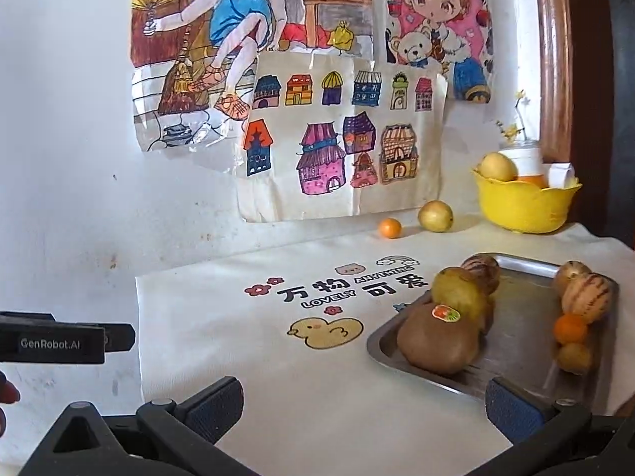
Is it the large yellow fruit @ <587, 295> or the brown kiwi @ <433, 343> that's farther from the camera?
the large yellow fruit

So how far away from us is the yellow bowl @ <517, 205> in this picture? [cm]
58.3 cm

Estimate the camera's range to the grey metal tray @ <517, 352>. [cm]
31.4 cm

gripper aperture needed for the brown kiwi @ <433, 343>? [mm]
61 mm

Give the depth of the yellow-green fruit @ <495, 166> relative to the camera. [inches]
22.4 in

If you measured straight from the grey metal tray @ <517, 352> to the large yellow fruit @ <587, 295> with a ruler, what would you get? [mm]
94 mm

